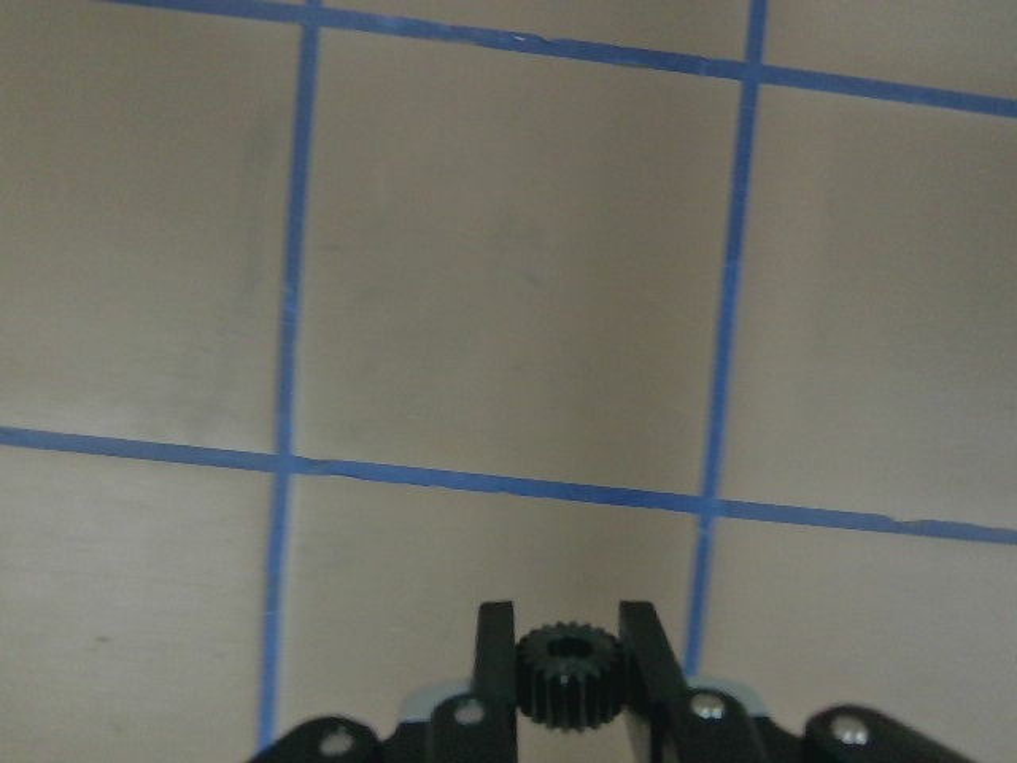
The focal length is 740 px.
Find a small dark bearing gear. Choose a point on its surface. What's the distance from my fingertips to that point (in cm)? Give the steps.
Where the fingertips would meet: at (566, 647), depth ~ 16.0 cm
Small dark bearing gear: at (569, 666), depth ~ 13.7 cm
Ahead = object depth - fingertip depth = 13.7 - 16.0 = -2.3 cm
Right of the fingertips ~ -0.1 cm
Down from the fingertips ~ -0.5 cm
Total distance = sqrt(ahead**2 + right**2 + down**2) = sqrt((-2.3)**2 + (-0.1)**2 + (-0.5)**2) = 2.4 cm
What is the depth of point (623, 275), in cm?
40.6
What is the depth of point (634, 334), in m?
0.409
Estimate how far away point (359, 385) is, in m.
0.406
